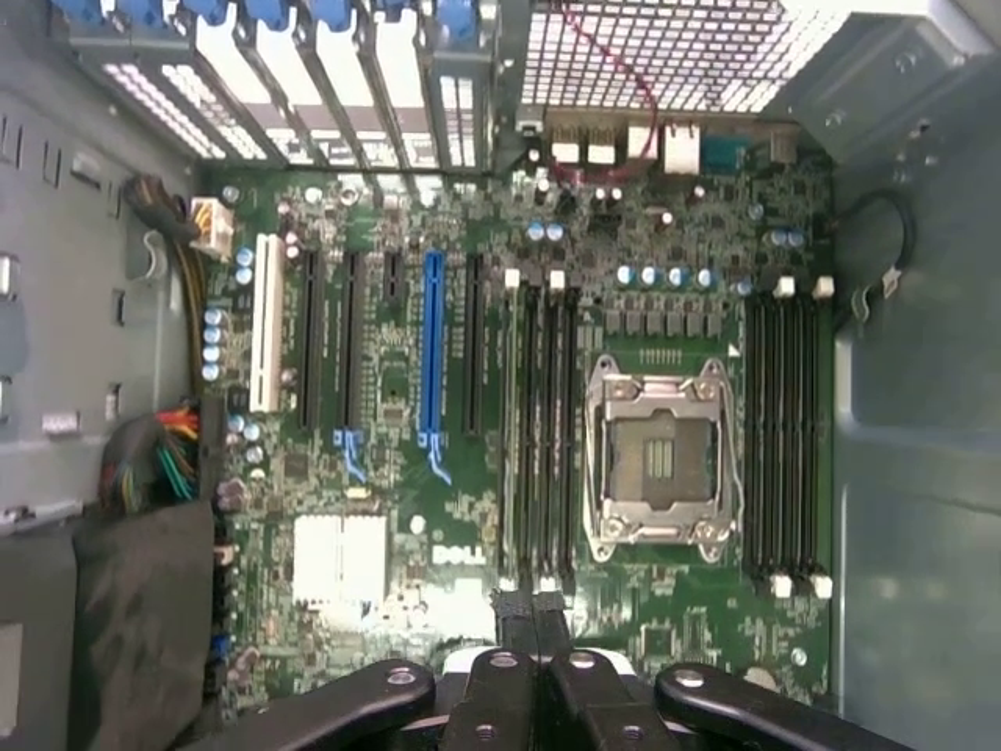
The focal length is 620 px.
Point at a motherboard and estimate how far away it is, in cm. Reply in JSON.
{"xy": [526, 382], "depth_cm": 31.3}
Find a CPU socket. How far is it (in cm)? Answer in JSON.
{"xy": [659, 449], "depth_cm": 31.3}
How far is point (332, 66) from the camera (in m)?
0.22
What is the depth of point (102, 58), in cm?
21.5
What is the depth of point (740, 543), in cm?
31.4
